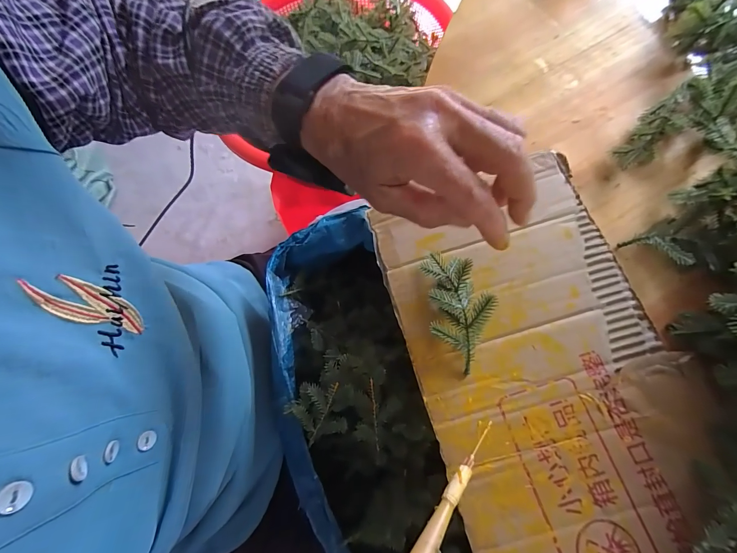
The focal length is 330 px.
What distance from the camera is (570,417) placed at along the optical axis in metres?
0.223

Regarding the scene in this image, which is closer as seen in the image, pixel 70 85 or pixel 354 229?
pixel 70 85

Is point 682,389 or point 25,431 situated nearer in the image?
point 25,431

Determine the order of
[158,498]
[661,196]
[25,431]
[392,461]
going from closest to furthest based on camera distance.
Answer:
1. [25,431]
2. [158,498]
3. [661,196]
4. [392,461]

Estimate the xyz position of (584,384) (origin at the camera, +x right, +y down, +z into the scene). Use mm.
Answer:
(150, 75, 227)

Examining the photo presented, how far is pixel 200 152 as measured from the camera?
49.56 inches

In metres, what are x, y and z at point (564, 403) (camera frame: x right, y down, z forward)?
(0.135, 0.088, 0.226)

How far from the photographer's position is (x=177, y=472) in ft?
0.804

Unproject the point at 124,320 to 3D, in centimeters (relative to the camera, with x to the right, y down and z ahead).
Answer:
(-17.0, 3.0, 22.8)

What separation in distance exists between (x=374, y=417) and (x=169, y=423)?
16.4 cm

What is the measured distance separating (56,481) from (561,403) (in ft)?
0.995

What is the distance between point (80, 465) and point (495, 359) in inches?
10.42

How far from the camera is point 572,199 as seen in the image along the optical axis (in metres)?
0.270

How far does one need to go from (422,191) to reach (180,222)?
1.210 meters

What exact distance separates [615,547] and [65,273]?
1.227ft

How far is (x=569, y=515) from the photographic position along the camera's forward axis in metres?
0.207

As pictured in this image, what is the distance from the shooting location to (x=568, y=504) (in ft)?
0.685

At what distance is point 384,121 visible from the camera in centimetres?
16.9

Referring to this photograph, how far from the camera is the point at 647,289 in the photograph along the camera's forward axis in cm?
24.7

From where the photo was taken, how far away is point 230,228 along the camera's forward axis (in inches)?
45.53

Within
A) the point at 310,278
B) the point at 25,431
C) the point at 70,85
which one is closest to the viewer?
the point at 25,431

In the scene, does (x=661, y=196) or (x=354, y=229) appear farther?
(x=354, y=229)

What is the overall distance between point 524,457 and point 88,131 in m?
0.387
